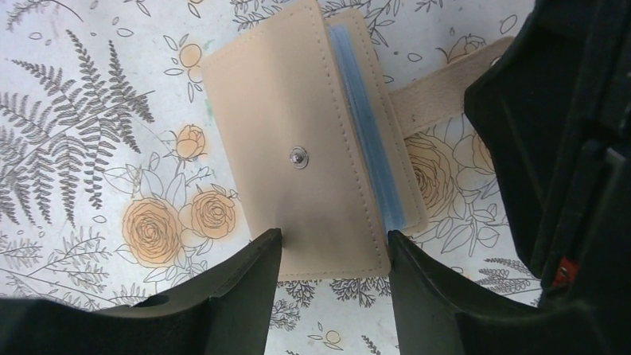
<question>Sideways adjustment for the wallet at (x=310, y=129)?</question>
<answer>Left by 0.9 cm</answer>
<question>How much more must the gripper move forward for its fingers to be level with the wallet at (x=310, y=129)?</question>
<answer>Roughly 2.1 cm</answer>
